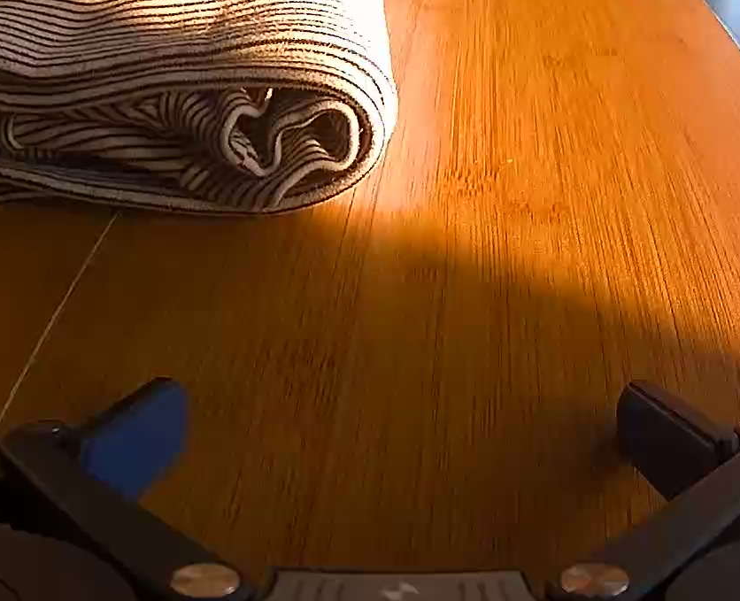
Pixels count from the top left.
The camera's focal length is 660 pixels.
**How far into the scene is pixel 177,256, counting from the camera?**
~19.9 cm

**Find the distance between pixel 434,490 and the camera.**
~14.3 cm

**What's the depth of pixel 42,66 in this frame?**
~18.1 cm

**Hey, which is nearer the camera, pixel 438,161 or pixel 662,540?**
pixel 662,540

**What is the depth value of pixel 504,435?**
~15.2 cm

**please estimate depth for pixel 335,375**
~16.7 cm

